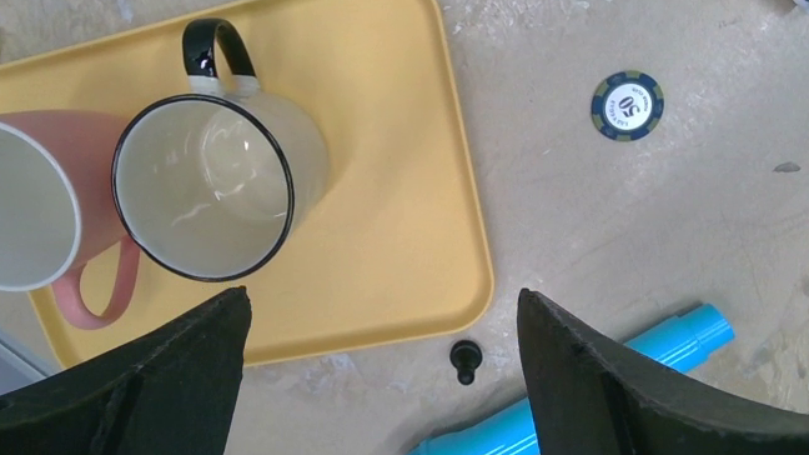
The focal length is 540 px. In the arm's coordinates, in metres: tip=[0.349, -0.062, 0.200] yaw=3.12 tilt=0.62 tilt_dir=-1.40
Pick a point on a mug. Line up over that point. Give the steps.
Mug: pixel (15, 218)
Spot straight below the gripper: (435, 185)
Offset right in the image: about -0.201 m
Offset up in the image: about -0.006 m
Image right, in the arm's axes = (cos(yaw), sin(yaw)) = (cos(3.12), sin(3.12)) = (-1.000, 0.022)
Image up, in the arm's axes = (-sin(yaw), cos(yaw)) = (-0.022, -1.000)
Move = offset right * image right + offset up * image up = -0.201 * (-1.000, 0.022) + (-0.006) * (-0.022, -1.000) = (0.201, 0.002) m
New position = tip + move = (0.349, -0.062) + (0.201, 0.002) = (0.550, -0.060) m
Length of the move = sqrt(0.201^2 + 0.002^2) = 0.201 m
Lined up before moving (within 0.02 m)? 0.201 >= 0.02, so no
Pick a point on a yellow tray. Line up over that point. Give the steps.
Yellow tray: pixel (375, 278)
Spot straight below the gripper: (435, 185)
Offset right in the image: about -0.038 m
Offset up in the image: about -0.062 m
Image right, in the arm's axes = (cos(yaw), sin(yaw)) = (cos(3.12), sin(3.12)) = (-1.000, 0.022)
Image up, in the arm's axes = (-sin(yaw), cos(yaw)) = (-0.022, -1.000)
Move = offset right * image right + offset up * image up = -0.038 * (-1.000, 0.022) + (-0.062) * (-0.022, -1.000) = (0.039, 0.061) m
New position = tip + move = (0.349, -0.062) + (0.039, 0.061) = (0.388, -0.001) m
Length of the move = sqrt(0.039^2 + 0.061^2) = 0.072 m
Lined up before moving (within 0.02 m)? 0.072 >= 0.02, so no
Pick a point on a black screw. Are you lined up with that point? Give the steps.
Black screw: pixel (467, 355)
Spot straight below the gripper: (435, 185)
Offset right in the image: about 0.022 m
Offset up in the image: about -0.111 m
Image right, in the arm's axes = (cos(yaw), sin(yaw)) = (cos(3.12), sin(3.12)) = (-1.000, 0.022)
Image up, in the arm's axes = (-sin(yaw), cos(yaw)) = (-0.022, -1.000)
Move = offset right * image right + offset up * image up = 0.022 * (-1.000, 0.022) + (-0.111) * (-0.022, -1.000) = (-0.020, 0.111) m
New position = tip + move = (0.349, -0.062) + (-0.020, 0.111) = (0.329, 0.049) m
Length of the move = sqrt((-0.020)^2 + 0.111^2) = 0.113 m
Lined up (within 0.02 m)? 0.113 >= 0.02, so no
